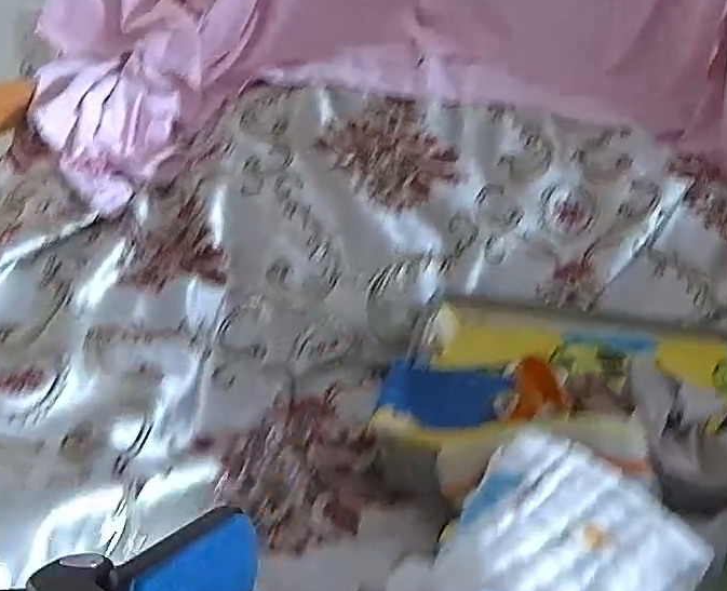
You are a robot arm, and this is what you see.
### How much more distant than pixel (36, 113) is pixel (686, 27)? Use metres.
0.244

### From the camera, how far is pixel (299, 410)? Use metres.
0.584

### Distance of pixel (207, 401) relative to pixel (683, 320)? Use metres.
0.420

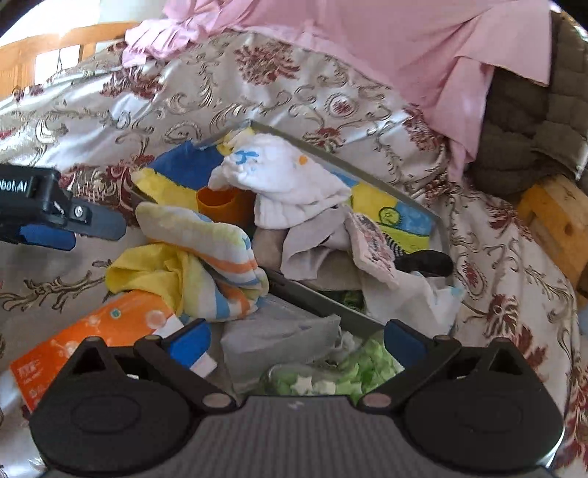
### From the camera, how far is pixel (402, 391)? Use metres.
0.059

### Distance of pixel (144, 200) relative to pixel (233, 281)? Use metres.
0.124

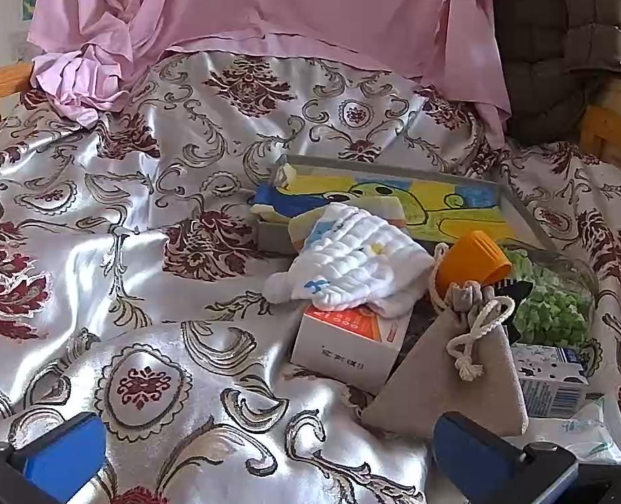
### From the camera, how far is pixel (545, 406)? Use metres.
0.360

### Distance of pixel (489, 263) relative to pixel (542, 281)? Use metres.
0.108

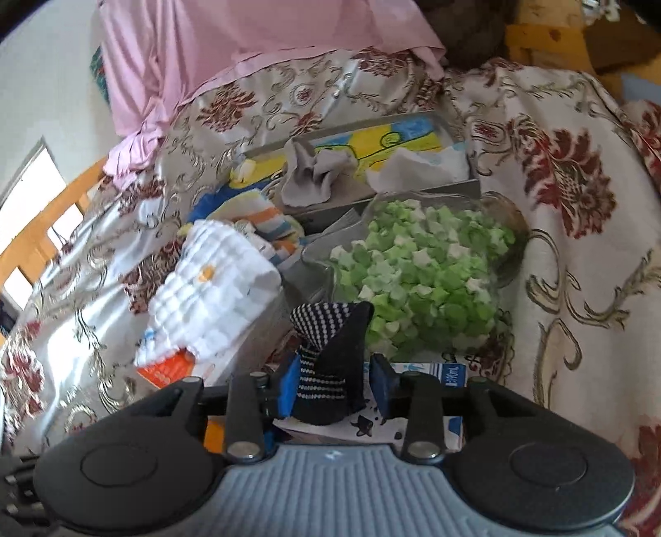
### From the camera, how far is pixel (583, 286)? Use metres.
0.176

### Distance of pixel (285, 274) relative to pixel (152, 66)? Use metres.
1.096

